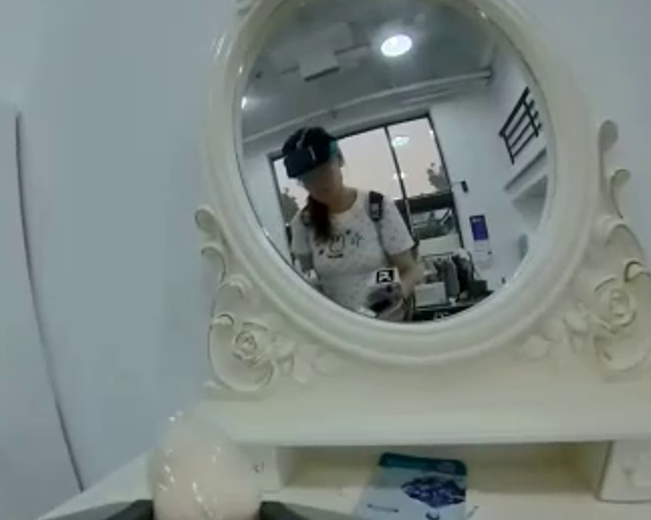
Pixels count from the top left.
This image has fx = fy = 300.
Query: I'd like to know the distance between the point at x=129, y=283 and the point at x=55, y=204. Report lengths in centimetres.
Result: About 37.3 cm
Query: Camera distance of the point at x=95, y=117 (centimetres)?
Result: About 59.5 cm
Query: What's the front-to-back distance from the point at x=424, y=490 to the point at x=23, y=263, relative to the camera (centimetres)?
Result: About 31.6 cm
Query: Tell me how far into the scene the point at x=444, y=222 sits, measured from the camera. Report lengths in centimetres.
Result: About 44.8 cm
